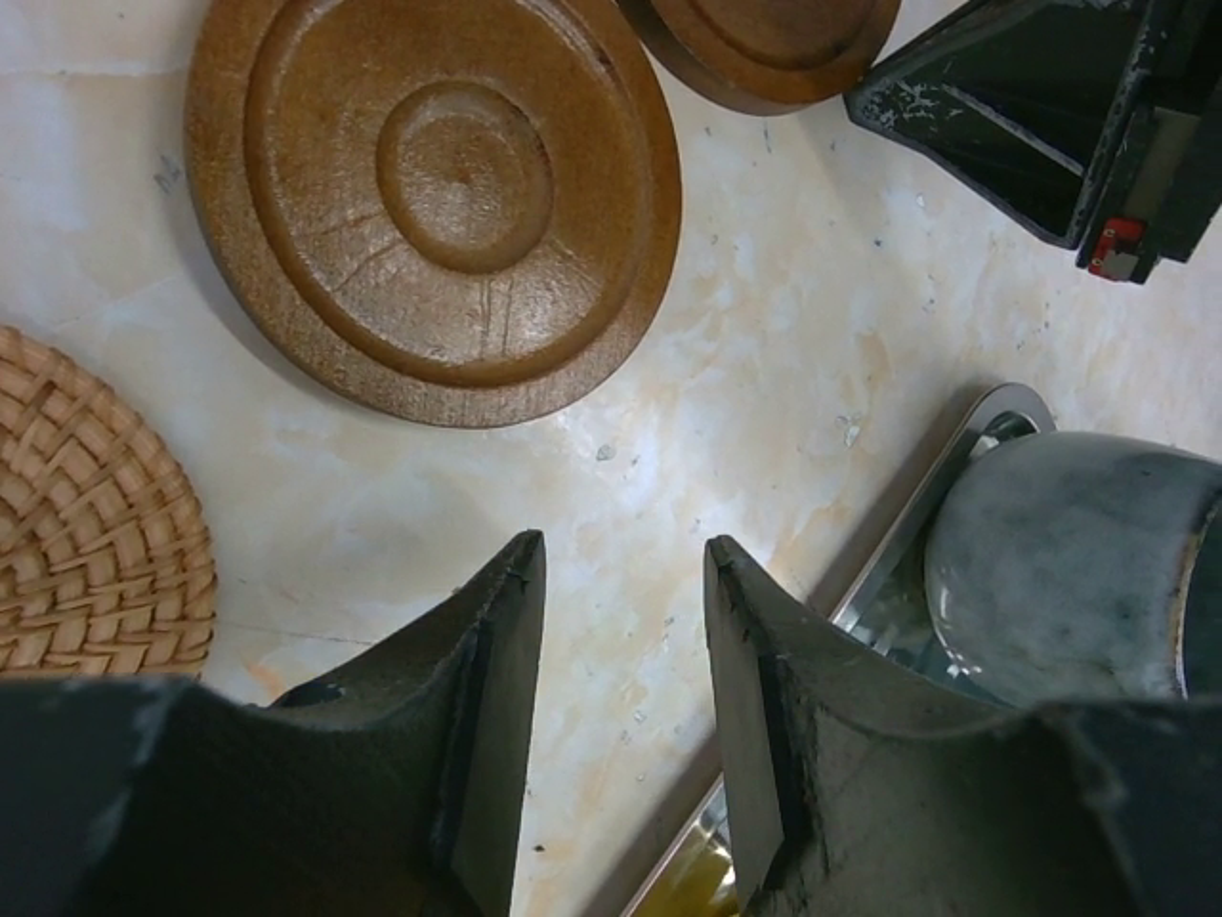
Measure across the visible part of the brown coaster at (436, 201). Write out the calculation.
Real span ≈ 10.7 cm
Edges: (201, 213), (678, 213)
Apparent span = 678 − 201 = 477 px
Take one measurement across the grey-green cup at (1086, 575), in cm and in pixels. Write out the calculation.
Real span ≈ 7.2 cm
Edges: (929, 541), (1175, 594)
Apparent span = √((1175 − 929)² + (594 − 541)²) = 252 px
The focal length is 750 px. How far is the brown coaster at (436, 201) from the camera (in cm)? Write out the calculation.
Depth = focal length × real span ÷ apparent span = 750 × 10.7 ÷ 477 = 16.8 cm
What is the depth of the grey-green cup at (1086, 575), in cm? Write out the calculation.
Depth = focal length × real span ÷ apparent span = 750 × 7.2 ÷ 252 = 21.4 cm
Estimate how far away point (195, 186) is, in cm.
13.3
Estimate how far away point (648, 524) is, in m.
0.209
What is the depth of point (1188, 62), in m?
0.152
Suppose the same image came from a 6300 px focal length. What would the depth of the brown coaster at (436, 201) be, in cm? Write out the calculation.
Depth = focal length × real span ÷ apparent span = 6300 × 10.7 ÷ 477 = 141.3 cm
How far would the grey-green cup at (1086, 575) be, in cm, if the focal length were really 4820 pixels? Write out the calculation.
Depth = focal length × real span ÷ apparent span = 4820 × 7.2 ÷ 252 = 137.7 cm
